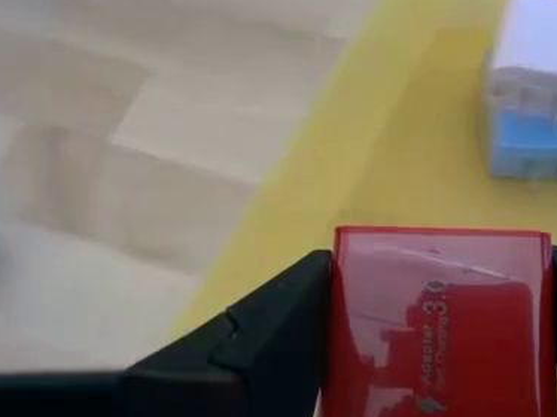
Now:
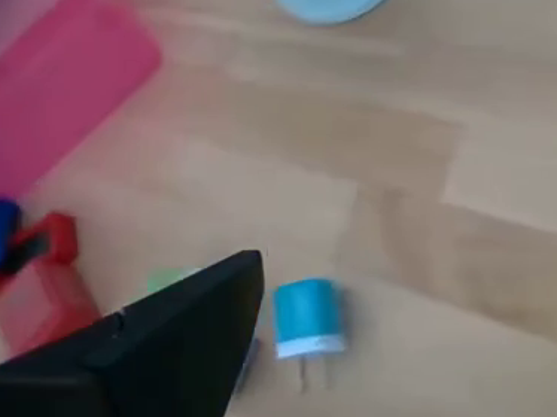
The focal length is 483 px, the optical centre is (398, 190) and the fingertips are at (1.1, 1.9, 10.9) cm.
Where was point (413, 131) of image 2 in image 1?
[94, 73]
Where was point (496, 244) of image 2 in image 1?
[155, 184]
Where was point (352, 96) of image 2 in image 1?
[37, 33]
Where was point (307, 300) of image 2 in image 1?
out of view
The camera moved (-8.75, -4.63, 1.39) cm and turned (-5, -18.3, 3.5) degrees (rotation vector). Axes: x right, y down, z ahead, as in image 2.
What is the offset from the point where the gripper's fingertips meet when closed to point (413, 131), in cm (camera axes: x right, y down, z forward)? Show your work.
Same point in image 1: (94, 73)
Lens distortion: small
With the camera's turn undone = (94, 73) rotated by (5, 18.3, -3.5) degrees = (268, 58)
Parallax in x = 268 - 413 = -145 px
Pixels from centre = 268 - 398 = -130 px
Depth = (focal length × move right - pixels from centre × move ahead) / parallax = (483 × (-8.75) - (-130) × 1.39) / (-145) = (-4226.25 - (-180.7)) / (-145) = -4045.55 / (-145) = 27.9 cm
Right of the camera = (x - centre x) × depth / focal length = (413 - 398) × 27.9 / 483 = 0.9 cm
Down from the camera = (y - centre y) × depth / focal length = (131 - 190) × 27.9 / 483 = -3.4 cm
Offset = (right, down, depth) - fingertips = (0.9, -3.4, 27.9) - (1.1, 1.9, 10.9) = (-0.2, -5.3, 17.0) cm
Between the fingers? no
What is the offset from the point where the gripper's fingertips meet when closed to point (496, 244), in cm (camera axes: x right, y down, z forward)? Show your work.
Same point in image 1: (155, 184)
Lens distortion: small
With the camera's turn undone = (155, 184) rotated by (5, 18.3, -3.5) degrees = (325, 153)
Parallax in x = 325 - 496 = -171 px
Pixels from centre = 325 - 398 = -73 px
Depth = (focal length × move right - pixels from centre × move ahead) / parallax = (483 × (-8.75) - (-73) × 1.39) / (-171) = (-4226.25 - (-101.47)) / (-171) = -4124.78 / (-171) = 24.1 cm
Right of the camera = (x - centre x) × depth / focal length = (496 - 398) × 24.1 / 483 = 4.9 cm
Down from the camera = (y - centre y) × depth / focal length = (244 - 190) × 24.1 / 483 = 2.7 cm
Offset = (right, down, depth) - fingertips = (4.9, 2.7, 24.1) - (1.1, 1.9, 10.9) = (3.8, 0.8, 13.2) cm
Between the fingers? no
